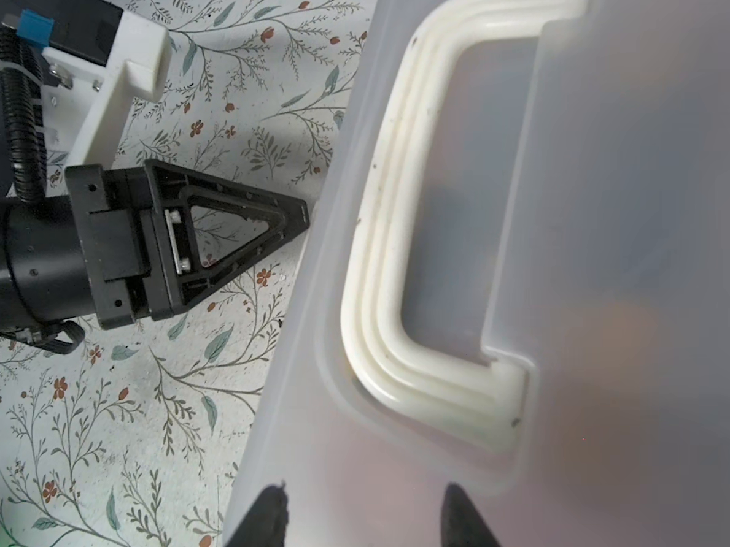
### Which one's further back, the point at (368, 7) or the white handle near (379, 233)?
point at (368, 7)

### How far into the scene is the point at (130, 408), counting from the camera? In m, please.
0.323

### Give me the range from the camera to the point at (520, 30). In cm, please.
13.0

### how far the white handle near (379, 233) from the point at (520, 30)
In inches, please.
3.0

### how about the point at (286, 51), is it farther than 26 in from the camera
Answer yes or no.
no

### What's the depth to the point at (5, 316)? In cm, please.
18.2

